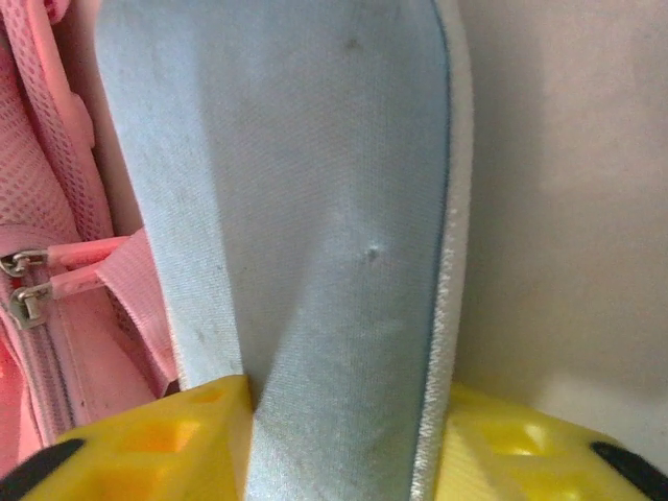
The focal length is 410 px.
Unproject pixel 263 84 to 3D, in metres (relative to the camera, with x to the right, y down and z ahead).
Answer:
(-0.012, -0.028, 0.070)

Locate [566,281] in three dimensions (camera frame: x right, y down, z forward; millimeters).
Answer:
(41, 6, 70)

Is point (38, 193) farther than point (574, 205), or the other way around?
point (38, 193)

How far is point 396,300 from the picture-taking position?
0.221 feet

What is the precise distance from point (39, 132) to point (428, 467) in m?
0.174

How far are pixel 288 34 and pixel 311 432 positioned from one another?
7.4 centimetres

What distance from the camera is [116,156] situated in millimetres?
166

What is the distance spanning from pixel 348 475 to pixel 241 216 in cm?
5.6

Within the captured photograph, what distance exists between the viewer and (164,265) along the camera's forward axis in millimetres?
107

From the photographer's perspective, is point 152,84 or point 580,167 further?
point 152,84

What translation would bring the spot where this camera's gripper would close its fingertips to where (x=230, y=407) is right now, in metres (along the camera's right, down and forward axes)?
(-0.020, -0.005, -0.019)

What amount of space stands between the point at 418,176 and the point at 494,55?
1.01 inches

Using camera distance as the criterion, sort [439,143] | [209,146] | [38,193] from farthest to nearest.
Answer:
1. [38,193]
2. [209,146]
3. [439,143]

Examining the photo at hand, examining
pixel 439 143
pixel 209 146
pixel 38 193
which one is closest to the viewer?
pixel 439 143

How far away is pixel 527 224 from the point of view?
72 mm

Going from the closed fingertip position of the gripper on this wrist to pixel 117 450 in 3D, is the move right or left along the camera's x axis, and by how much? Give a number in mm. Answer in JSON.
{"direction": "left", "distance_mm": 34}

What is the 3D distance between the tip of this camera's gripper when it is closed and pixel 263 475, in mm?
27

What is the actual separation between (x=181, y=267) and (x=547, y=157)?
8.4 centimetres

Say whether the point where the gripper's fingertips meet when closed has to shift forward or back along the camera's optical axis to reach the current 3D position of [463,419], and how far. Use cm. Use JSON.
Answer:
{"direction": "back", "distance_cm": 2.3}

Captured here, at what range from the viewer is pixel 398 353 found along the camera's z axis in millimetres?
70

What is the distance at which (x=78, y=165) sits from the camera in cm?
16.1

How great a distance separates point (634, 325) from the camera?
0.065 meters

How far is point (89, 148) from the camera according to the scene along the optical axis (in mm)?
165

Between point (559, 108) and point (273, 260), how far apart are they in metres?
0.055

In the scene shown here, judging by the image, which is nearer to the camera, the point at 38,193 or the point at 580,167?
the point at 580,167

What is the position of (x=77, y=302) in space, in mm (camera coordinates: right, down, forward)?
(-92, 19, 147)

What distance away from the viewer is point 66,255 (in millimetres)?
140
